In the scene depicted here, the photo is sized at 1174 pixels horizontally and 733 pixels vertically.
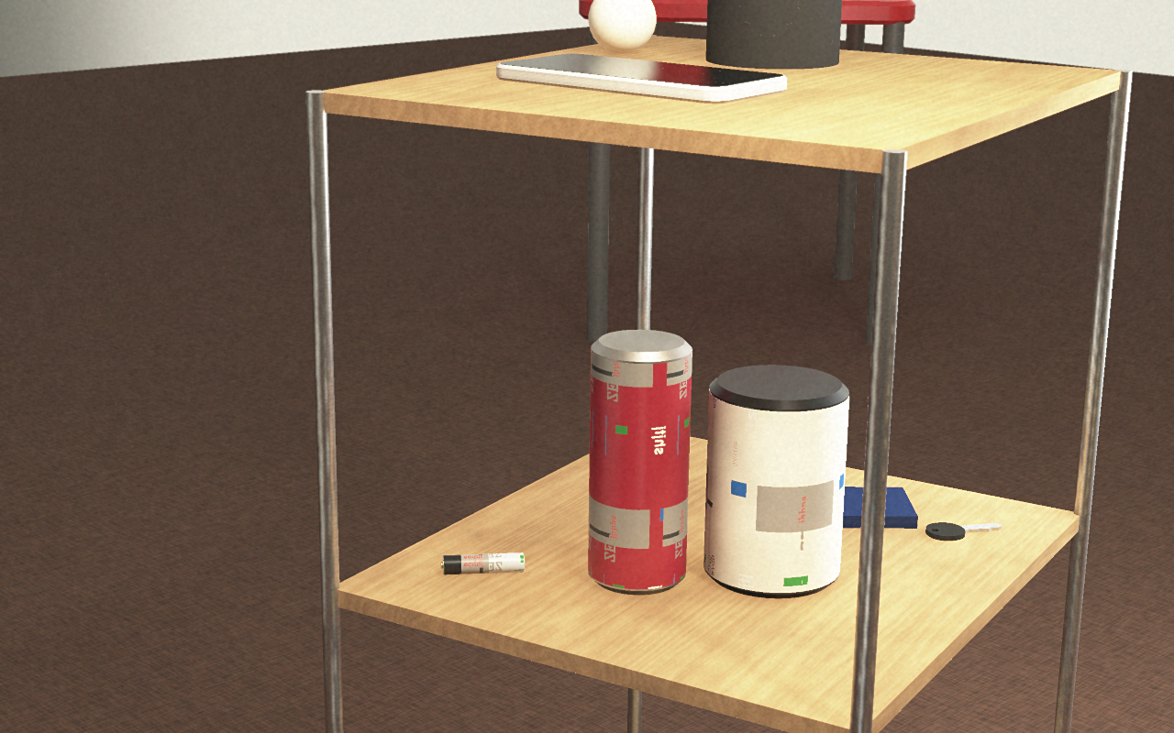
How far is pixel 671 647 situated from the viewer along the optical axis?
36.14 inches

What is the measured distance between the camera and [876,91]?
0.938 metres

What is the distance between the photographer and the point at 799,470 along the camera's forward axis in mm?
955

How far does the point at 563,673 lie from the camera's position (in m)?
1.514

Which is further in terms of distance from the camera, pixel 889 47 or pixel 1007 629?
pixel 889 47

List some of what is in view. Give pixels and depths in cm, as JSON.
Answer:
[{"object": "phone", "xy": [643, 78], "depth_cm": 91.1}]

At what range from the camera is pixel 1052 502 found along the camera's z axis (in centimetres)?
191.9

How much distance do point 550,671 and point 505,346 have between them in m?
0.999

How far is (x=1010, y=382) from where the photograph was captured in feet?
7.680

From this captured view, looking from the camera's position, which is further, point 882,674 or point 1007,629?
point 1007,629

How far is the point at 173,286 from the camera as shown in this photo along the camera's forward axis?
278.0cm

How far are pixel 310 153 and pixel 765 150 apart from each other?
0.248 metres

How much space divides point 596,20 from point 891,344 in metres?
0.368

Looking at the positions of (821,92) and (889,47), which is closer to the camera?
(821,92)

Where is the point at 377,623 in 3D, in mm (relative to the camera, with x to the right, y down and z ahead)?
(-182, 224, 1606)

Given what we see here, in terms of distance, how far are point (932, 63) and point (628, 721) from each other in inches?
20.79

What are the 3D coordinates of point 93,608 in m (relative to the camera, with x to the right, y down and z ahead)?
(-0.436, 0.214, 1.629)

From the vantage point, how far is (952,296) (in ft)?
9.112
